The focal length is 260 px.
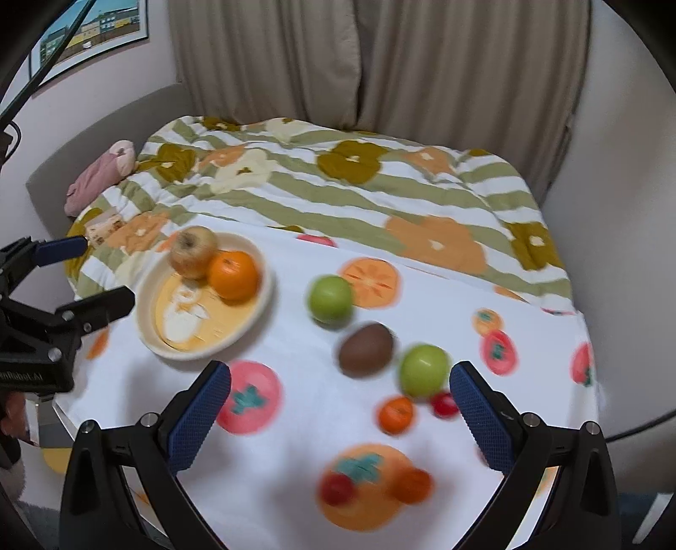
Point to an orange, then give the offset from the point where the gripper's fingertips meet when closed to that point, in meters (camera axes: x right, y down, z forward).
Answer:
(233, 275), offset (-0.120, -0.053, 0.150)

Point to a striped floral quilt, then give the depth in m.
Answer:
(338,186), 0.788 m

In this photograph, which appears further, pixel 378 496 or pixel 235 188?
pixel 235 188

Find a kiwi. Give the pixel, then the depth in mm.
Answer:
(366, 349), 247 mm

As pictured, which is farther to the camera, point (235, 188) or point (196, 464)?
point (235, 188)

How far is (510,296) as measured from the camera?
0.340m

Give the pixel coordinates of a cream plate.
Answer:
[146, 292]

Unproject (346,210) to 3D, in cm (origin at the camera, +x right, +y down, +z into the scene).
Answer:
(2.5, -22.4, 71.2)

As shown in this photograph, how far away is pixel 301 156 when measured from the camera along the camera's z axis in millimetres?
888

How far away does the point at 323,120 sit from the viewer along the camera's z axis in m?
1.063

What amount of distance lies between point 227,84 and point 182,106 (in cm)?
30.8

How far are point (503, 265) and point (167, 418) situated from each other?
0.733 meters

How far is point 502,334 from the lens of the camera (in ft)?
0.958

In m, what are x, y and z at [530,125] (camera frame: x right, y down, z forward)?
(0.916, -0.781, 0.787)

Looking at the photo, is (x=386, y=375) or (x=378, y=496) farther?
(x=386, y=375)

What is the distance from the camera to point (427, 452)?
212mm

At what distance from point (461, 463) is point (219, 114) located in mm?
1797

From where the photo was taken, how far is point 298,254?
1.206 ft

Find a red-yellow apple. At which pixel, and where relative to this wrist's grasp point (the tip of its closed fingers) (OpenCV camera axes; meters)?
(194, 252), offset (-0.179, -0.083, 0.158)

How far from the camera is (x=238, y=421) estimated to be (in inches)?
8.98

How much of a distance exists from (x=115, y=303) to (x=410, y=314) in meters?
0.295

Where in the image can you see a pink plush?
(102, 174)

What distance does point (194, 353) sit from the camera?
23.4 cm
